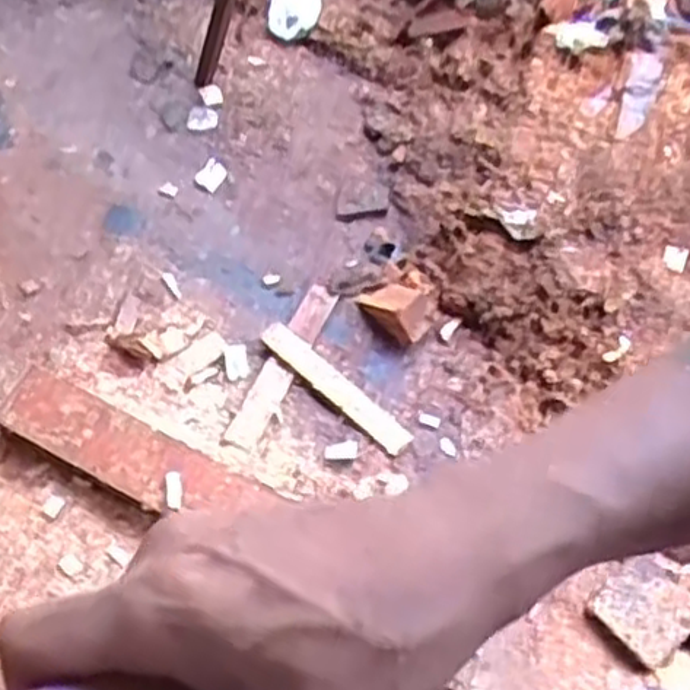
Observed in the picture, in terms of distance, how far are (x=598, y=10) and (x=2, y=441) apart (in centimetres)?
123.0

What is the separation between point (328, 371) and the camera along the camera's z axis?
59.04 inches

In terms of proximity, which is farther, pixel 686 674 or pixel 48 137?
pixel 48 137

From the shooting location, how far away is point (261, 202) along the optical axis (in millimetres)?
1718

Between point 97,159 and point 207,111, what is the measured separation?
0.245 meters

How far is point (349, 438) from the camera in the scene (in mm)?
1461

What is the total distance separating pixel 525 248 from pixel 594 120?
242mm

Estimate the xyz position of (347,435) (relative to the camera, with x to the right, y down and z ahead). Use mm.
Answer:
(5, 144, 1468)

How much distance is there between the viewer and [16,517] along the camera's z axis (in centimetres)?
136.6

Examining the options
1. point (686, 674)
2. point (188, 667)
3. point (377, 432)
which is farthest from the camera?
point (377, 432)

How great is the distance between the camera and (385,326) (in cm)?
154.7

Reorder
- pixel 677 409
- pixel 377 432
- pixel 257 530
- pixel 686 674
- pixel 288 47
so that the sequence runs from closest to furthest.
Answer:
1. pixel 257 530
2. pixel 677 409
3. pixel 686 674
4. pixel 377 432
5. pixel 288 47

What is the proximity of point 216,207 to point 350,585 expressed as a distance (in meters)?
1.515

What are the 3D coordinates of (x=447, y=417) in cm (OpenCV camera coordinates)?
(16.3, 11.7, 147.7)

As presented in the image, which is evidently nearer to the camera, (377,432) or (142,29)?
(377,432)

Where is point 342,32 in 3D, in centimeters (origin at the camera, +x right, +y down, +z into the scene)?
(-0.6, -62.2, 187.6)

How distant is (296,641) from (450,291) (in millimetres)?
1325

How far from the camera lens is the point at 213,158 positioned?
5.742ft

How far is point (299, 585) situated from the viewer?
237 millimetres

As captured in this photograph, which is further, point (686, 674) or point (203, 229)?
point (203, 229)

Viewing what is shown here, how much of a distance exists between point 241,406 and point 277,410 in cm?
6.2

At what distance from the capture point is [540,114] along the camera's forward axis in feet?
5.152

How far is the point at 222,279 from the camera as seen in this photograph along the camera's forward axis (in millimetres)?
1605
